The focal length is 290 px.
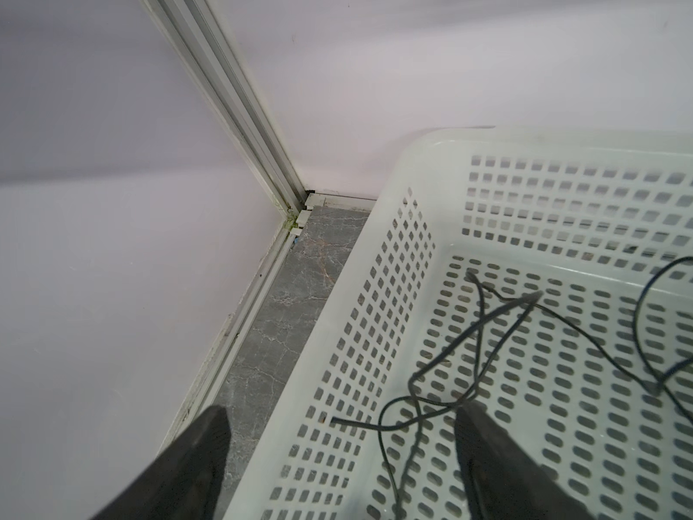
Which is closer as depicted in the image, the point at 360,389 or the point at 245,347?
the point at 360,389

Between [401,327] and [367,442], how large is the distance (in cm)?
8.8

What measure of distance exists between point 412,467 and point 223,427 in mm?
182

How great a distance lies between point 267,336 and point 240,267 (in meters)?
0.113

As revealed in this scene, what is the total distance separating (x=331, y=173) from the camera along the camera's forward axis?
379mm

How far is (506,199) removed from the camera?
0.243 meters

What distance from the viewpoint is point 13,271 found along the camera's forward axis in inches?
7.64

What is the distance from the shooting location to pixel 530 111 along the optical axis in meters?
0.231

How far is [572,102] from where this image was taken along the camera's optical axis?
0.217 meters

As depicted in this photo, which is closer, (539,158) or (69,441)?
(539,158)

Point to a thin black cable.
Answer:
(480, 326)

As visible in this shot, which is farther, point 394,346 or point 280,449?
point 394,346

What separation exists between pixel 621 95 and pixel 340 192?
0.281 m

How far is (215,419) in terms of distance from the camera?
0.281 feet

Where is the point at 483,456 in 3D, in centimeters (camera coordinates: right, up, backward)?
(3.6, -4.8, -7.9)

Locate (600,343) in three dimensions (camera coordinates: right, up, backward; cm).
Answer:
(18.8, -5.8, -22.5)

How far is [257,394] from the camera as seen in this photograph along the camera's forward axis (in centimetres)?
28.5

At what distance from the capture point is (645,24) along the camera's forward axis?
0.173 m
